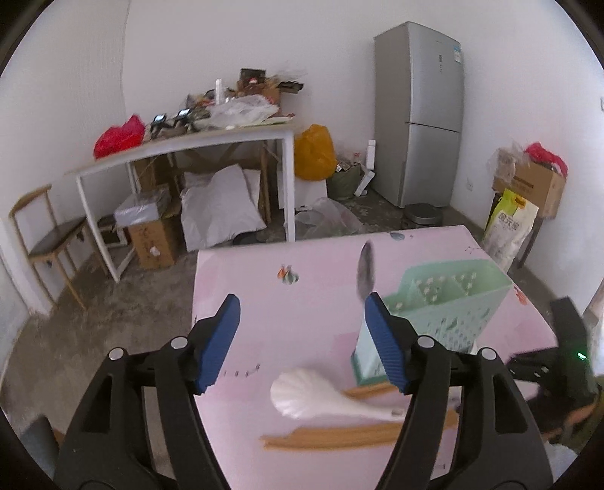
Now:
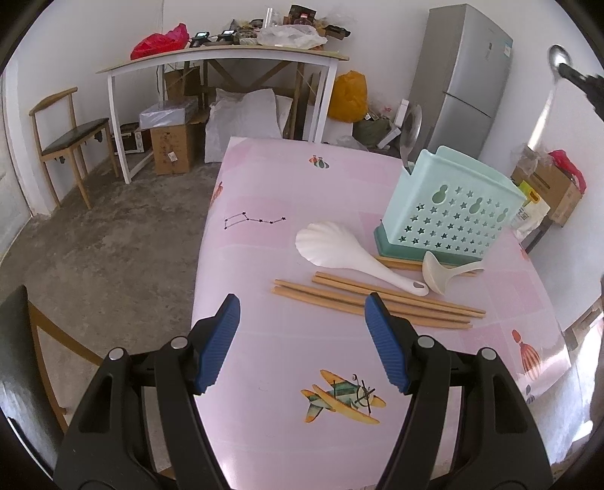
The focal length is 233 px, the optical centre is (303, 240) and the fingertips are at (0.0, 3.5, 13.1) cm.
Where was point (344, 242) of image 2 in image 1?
[317, 392]
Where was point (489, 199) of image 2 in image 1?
[468, 312]
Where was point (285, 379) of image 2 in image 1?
out of view
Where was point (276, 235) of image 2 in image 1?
[253, 389]
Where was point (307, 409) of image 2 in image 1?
out of view
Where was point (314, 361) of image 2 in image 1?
out of view
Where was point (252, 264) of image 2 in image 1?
[237, 422]
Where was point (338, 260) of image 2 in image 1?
[314, 409]
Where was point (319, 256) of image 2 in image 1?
[295, 409]
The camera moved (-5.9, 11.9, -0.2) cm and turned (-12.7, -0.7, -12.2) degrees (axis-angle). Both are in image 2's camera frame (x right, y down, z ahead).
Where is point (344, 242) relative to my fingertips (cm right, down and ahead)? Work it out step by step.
Same point in image 1: (317, 392)
Lens distortion: too large to triangulate
Estimated depth ≈ 26.3 cm
Right of the camera = (x - centre x) * depth / focal length = (344 - 303) * 26.3 / 233 = 4.6 cm
Down from the camera = (y - centre y) * depth / focal length = (242 - 240) * 26.3 / 233 = 0.2 cm
From the fingertips = (right, down, depth) - fingertips = (4.6, 0.2, 26.3) - (0.0, 3.5, 13.1) = (4.6, -3.3, 13.2) cm
Would closing now pinch that exact spot? no
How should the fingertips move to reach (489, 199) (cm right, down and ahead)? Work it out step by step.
Same point in image 1: (468, 312)
Lens distortion: too large to triangulate
Estimated depth ≈ 20.8 cm
Right of the camera ≈ 22.2 cm
Down from the camera ≈ -4.8 cm
From the fingertips = (right, down, depth) - fingertips = (22.2, -4.8, 20.8) - (0.0, 3.5, 13.1) = (22.2, -8.3, 7.7) cm
Would closing now pinch that exact spot? no
